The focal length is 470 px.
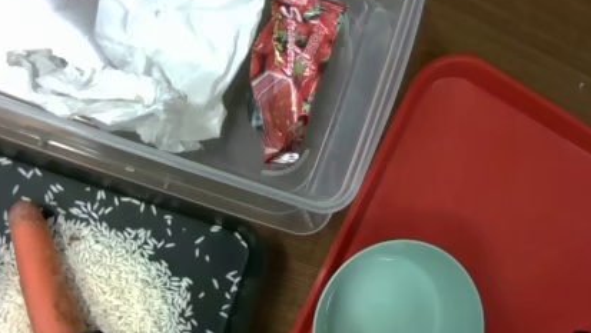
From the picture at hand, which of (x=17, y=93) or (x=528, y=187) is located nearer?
(x=17, y=93)

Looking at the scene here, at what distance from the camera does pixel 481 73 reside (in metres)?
0.363

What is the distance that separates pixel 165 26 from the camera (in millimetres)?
316

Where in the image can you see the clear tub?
(355,90)

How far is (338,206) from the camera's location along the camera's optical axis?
32.2cm

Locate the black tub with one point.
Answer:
(226, 289)

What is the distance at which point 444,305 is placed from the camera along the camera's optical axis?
0.331 metres

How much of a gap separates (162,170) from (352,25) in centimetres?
17.8

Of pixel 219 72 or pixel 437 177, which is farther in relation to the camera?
pixel 437 177

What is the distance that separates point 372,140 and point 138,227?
0.566 feet

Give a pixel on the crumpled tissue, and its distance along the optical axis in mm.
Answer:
(169, 32), 316 mm

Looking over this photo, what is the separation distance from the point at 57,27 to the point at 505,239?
36.5cm

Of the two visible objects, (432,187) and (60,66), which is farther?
(432,187)

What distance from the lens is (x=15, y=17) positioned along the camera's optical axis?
333 millimetres

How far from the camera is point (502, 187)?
36.4 centimetres

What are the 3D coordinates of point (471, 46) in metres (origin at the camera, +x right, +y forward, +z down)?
(0.146, 0.377, -0.099)

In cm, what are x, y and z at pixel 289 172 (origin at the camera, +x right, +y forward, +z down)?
(-0.3, 34.1, 0.5)

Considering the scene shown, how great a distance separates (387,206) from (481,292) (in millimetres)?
104

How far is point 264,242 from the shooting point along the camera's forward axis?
33.7cm

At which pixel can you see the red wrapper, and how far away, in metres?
[291,69], 0.330 metres

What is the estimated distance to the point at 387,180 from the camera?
1.156 ft
